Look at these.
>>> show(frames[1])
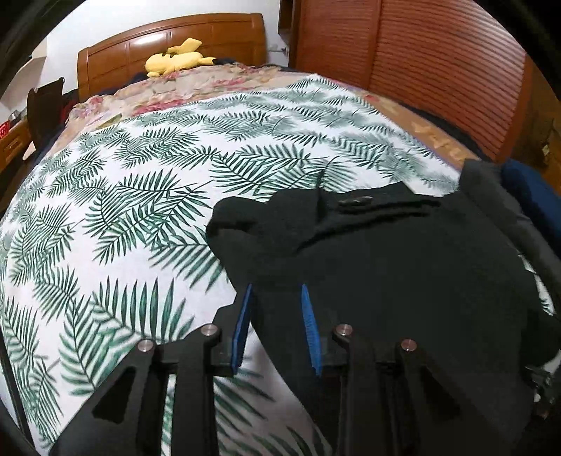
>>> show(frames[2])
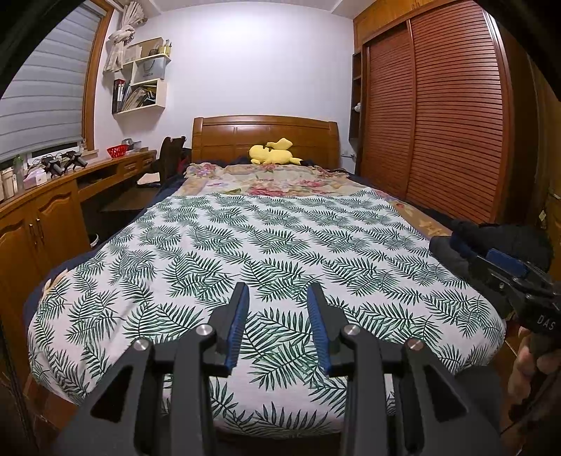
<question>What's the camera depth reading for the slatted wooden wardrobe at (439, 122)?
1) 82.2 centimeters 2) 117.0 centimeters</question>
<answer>1</answer>
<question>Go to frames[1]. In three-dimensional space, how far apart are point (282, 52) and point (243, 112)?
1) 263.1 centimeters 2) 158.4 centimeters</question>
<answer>2</answer>
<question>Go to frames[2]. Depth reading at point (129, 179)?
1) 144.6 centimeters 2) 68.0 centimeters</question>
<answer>1</answer>
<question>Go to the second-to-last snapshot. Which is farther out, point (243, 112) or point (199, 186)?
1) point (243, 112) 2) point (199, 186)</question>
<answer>1</answer>
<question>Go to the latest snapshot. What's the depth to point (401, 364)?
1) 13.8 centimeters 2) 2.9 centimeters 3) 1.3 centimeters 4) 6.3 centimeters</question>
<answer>4</answer>
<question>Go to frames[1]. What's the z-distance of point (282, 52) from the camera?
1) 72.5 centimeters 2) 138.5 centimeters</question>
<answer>2</answer>
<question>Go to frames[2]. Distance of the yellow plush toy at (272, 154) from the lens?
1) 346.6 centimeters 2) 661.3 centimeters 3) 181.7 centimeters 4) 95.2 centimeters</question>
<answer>3</answer>
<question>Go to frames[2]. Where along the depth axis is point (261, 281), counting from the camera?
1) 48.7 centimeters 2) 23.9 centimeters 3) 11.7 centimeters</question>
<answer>1</answer>
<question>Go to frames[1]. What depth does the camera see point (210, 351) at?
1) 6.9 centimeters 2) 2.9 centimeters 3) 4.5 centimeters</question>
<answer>1</answer>
